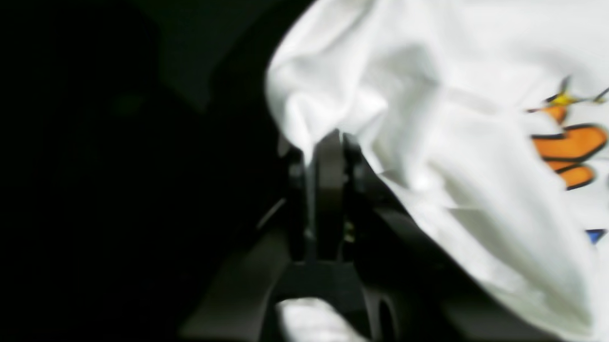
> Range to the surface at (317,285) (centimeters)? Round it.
17 cm.
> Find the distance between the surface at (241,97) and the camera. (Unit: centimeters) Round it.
16 cm.
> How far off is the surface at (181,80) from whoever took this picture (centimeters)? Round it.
16 cm.
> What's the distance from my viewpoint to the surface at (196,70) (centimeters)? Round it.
16 cm.
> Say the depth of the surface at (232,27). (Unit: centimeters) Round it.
16 cm.
